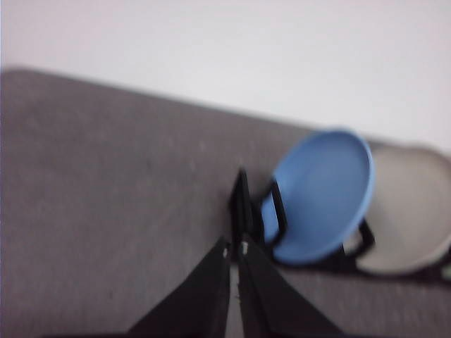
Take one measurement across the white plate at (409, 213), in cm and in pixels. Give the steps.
True size: about 18.0 cm
Edge pixels: (400, 273), (419, 149)
Size in the image = sqrt((419 - 400)^2 + (273 - 149)^2) = 125 px
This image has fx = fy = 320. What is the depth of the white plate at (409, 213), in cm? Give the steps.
Depth = focal length * true size / size in the image = 320 * 18.0 / 125 = 46.1 cm
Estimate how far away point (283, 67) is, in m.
0.761
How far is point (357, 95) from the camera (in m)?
0.813
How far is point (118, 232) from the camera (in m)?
0.434
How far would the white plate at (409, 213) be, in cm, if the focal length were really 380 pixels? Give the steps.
Depth = focal length * true size / size in the image = 380 * 18.0 / 125 = 54.7 cm
